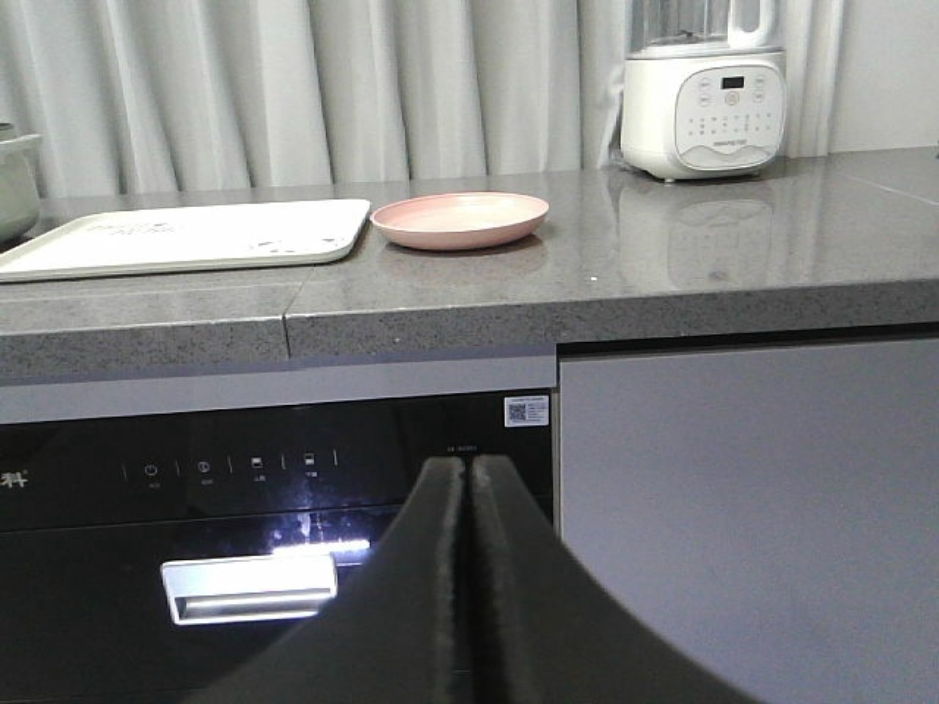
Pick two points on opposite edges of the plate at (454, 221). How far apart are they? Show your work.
Actual size ≈ 19.1 cm
Edges: (371, 221), (543, 221)
Size in the image = 543 − 371 = 172 px
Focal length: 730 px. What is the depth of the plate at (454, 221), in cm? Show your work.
Depth = focal length × actual size ÷ size in the image = 730 × 19.1 ÷ 172 = 81.1 cm
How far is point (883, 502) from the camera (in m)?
0.697
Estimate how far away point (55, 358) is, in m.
0.607
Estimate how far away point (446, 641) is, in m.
0.068
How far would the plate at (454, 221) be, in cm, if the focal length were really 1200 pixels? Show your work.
Depth = focal length × actual size ÷ size in the image = 1200 × 19.1 ÷ 172 = 133.3 cm
